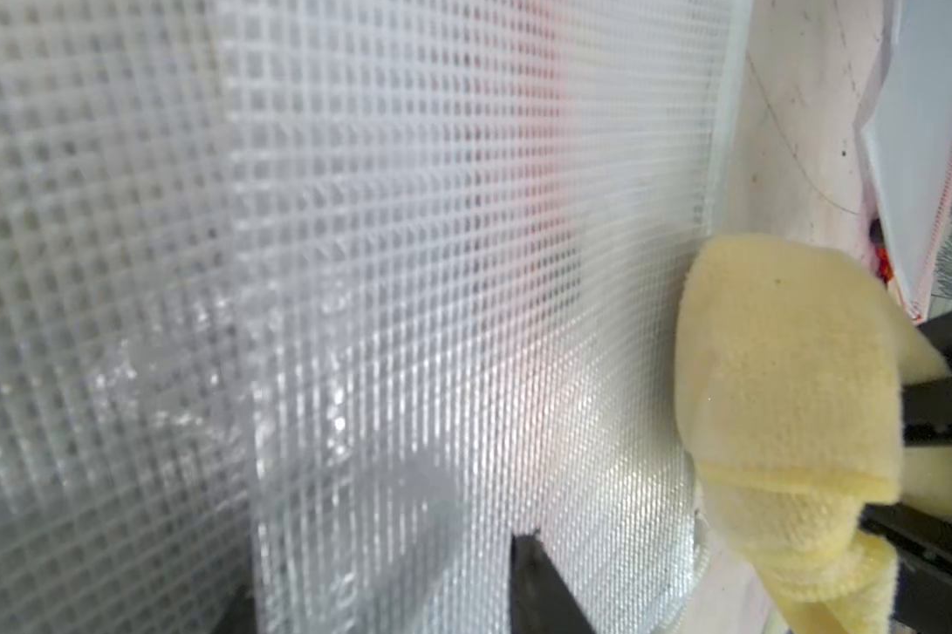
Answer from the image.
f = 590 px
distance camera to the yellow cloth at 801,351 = 0.14 meters
